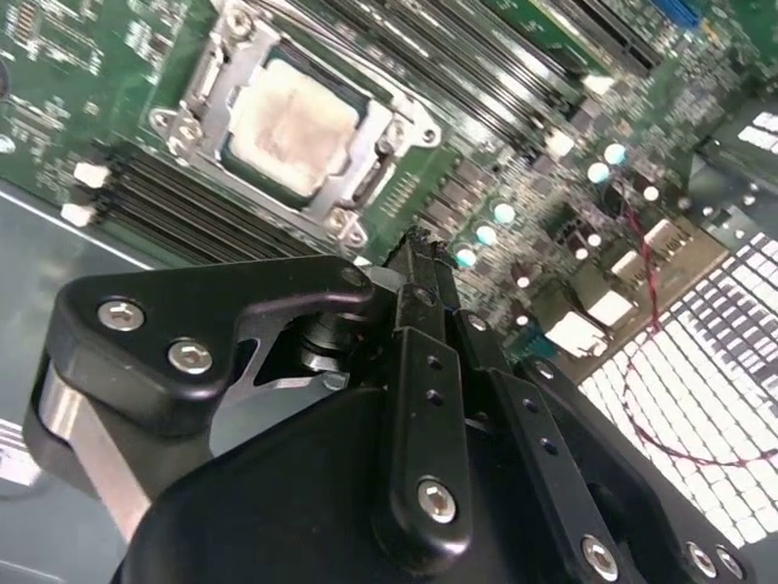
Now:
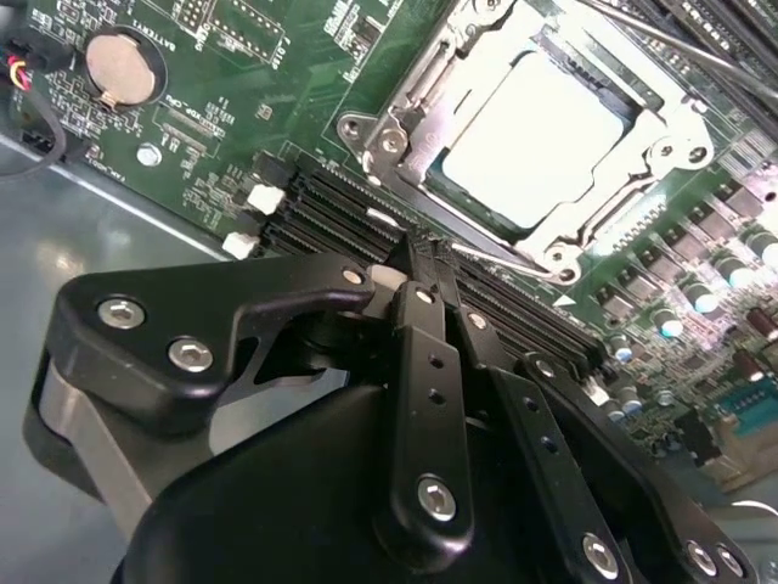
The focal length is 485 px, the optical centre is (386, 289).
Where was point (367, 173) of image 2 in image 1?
[177, 155]
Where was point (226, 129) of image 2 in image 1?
[64, 122]
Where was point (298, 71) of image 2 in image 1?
[112, 76]
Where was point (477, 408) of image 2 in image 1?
on the gripper
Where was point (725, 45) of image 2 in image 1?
[424, 53]
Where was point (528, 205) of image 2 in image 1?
[303, 178]
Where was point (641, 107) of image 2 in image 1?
[369, 98]
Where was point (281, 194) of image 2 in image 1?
[106, 171]
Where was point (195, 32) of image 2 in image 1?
[27, 45]
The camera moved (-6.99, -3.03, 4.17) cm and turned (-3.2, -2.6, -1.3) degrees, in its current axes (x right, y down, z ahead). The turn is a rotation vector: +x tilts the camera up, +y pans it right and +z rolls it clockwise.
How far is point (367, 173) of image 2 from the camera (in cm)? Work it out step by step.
Same point in image 1: (177, 155)
Lens distortion: small
Corrected for the turn = (177, 155) rotated by (3.2, 2.6, 1.3) degrees = (203, 124)
Disparity in x = 203 - 367 = -164 px
Pixels from centre = 203 - 386 = -183 px
Depth = (focal length × move right - pixels from centre × move ahead) / disparity = (485 × (-6.99) - (-183) × 4.17) / (-164) = (-3390.15 - (-763.11)) / (-164) = -2627.04 / (-164) = 16.0 cm
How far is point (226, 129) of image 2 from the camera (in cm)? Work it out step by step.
Same point in image 1: (64, 122)
Lens distortion: small
Corrected for the turn = (64, 122) rotated by (3.2, 2.6, 1.3) degrees = (93, 89)
Disparity in x = 93 - 226 = -133 px
Pixels from centre = 93 - 386 = -293 px
Depth = (focal length × move right - pixels from centre × move ahead) / disparity = (485 × (-6.99) - (-293) × 4.17) / (-133) = (-3390.15 - (-1221.81)) / (-133) = -2168.34 / (-133) = 16.3 cm
